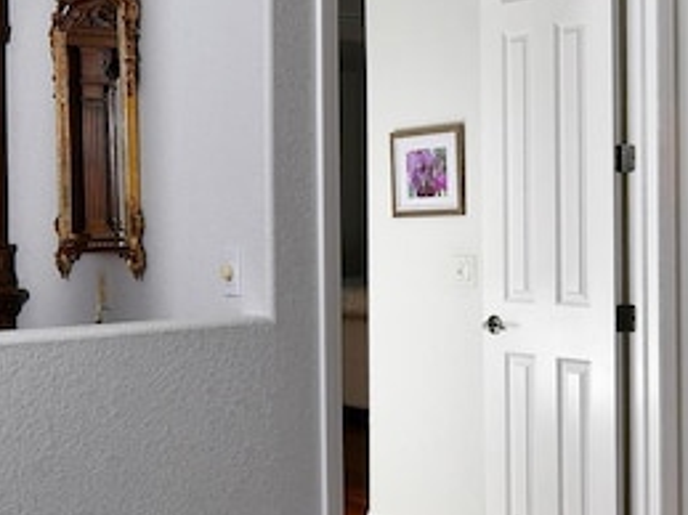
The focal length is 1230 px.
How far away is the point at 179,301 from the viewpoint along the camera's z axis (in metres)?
3.15

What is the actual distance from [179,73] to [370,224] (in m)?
2.06

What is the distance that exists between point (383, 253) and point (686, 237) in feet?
4.81

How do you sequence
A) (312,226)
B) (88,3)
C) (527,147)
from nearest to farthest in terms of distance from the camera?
(312,226) → (88,3) → (527,147)

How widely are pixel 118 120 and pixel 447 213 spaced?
161 cm

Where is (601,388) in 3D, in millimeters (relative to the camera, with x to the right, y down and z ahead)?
(793, 403, 3890)

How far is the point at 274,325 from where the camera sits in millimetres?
2798

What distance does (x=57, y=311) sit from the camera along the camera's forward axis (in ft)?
12.2

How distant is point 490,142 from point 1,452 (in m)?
2.33

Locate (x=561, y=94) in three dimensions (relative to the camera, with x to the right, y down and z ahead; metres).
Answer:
(0.70, -0.53, 3.97)

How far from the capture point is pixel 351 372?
7.28m

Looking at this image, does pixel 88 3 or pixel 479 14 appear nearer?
pixel 88 3

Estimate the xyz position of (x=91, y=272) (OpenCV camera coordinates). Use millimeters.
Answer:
(-740, 42, 3577)

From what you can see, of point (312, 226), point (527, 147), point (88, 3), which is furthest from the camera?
point (527, 147)

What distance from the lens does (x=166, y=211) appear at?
3.21 m

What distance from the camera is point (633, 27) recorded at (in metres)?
3.79

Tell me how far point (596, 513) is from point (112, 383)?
195 cm

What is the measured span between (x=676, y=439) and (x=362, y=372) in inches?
139

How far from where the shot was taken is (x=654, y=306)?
3.77m

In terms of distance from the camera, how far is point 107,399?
2.53 meters

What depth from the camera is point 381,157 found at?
4.96 m

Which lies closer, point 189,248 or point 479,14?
point 189,248

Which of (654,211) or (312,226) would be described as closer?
(312,226)
